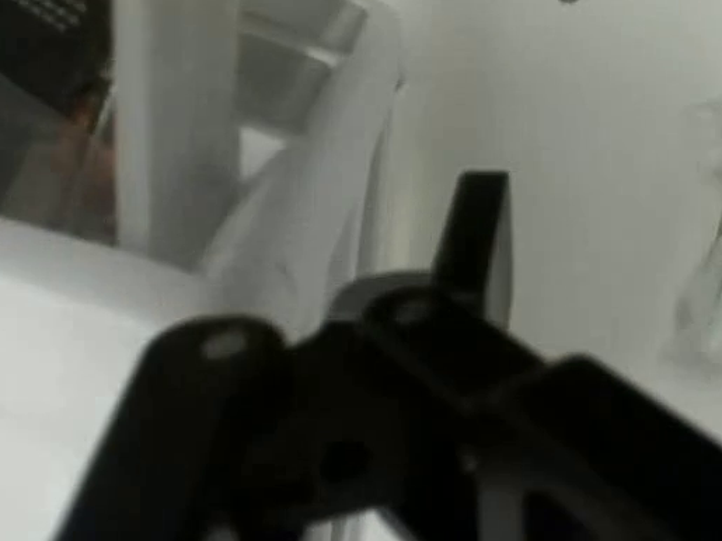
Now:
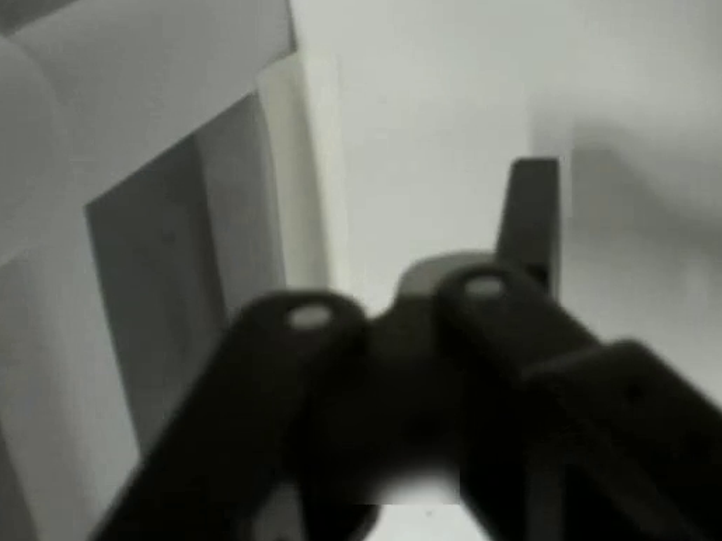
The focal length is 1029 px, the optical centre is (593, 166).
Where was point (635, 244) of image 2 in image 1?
[616, 194]
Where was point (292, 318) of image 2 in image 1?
on the gripper
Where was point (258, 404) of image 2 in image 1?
on the gripper
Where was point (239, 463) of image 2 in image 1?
on the gripper
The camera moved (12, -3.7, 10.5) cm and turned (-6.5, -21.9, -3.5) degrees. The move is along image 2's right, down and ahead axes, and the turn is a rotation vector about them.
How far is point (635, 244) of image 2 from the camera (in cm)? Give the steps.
Match in image 1: (616, 194)
Lens distortion: small
With the camera's turn undone = (616, 194) rotated by (6.5, 21.9, 3.5) degrees = (1036, 87)
Disparity in x = 1036 - 635 = 401 px
Pixels from centre = 1036 - 593 = 443 px
Depth = (focal length * move right - pixels from centre * move ahead) / disparity = (1029 * 12 - 443 * 10.5) / 401 = (12348 - 4651.5) / 401 = 7696.5 / 401 = 19.2 cm
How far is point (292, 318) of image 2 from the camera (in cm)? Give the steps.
Match in image 1: it moves with the camera, so can't triangulate
Depth by eye ~ 10.9 cm
